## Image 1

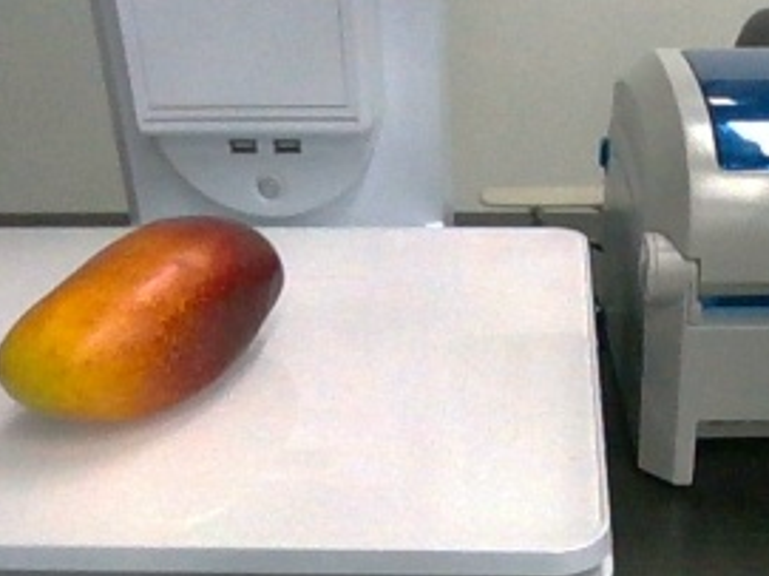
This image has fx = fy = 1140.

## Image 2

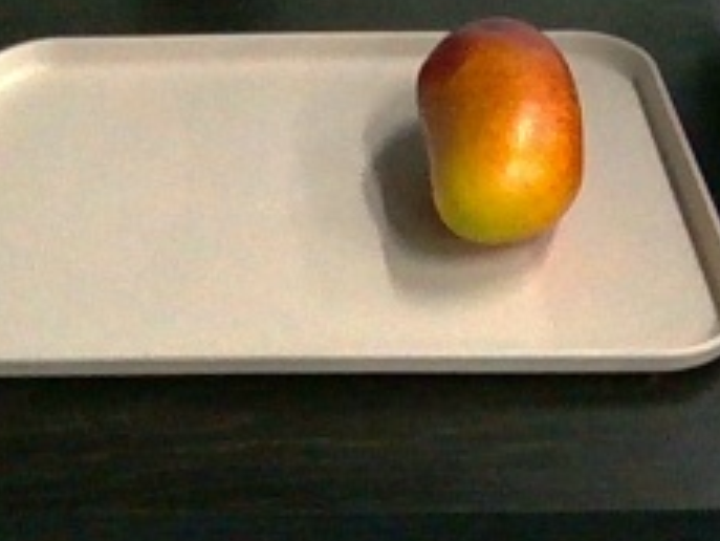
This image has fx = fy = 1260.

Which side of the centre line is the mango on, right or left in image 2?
right
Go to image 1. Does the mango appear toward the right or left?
left
